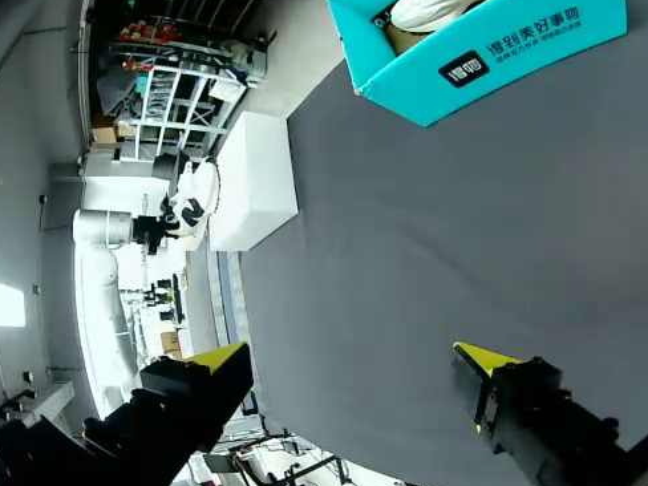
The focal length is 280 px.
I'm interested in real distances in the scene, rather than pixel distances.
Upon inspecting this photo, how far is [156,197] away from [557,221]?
526.6cm

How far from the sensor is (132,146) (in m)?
4.001

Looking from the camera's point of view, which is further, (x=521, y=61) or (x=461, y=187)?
(x=461, y=187)

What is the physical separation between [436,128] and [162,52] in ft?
11.408

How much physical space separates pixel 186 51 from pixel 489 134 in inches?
139.10

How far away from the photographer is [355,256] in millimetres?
546

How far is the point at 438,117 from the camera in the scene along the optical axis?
1.239 feet

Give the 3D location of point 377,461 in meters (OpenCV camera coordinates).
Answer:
(0.109, 0.502, 0.487)

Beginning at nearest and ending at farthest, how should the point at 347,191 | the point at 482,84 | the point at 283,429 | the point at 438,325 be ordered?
1. the point at 482,84
2. the point at 438,325
3. the point at 347,191
4. the point at 283,429

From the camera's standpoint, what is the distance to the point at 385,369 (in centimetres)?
48.0

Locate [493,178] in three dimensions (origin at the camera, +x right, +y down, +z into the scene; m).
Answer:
(0.228, -0.089, 0.322)

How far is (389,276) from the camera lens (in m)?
0.476

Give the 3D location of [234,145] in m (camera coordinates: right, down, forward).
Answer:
(-0.261, -0.278, 0.738)

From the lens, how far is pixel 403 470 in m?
0.427

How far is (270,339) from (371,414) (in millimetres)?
466

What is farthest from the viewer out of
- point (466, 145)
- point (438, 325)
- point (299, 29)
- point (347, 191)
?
point (299, 29)

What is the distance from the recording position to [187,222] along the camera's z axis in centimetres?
73.2

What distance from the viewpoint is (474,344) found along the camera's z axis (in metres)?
0.341

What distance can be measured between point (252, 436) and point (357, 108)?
8.236 ft

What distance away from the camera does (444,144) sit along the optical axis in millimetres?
383

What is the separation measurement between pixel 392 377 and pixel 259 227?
52.1 centimetres

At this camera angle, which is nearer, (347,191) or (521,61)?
(521,61)

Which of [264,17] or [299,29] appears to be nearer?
[299,29]
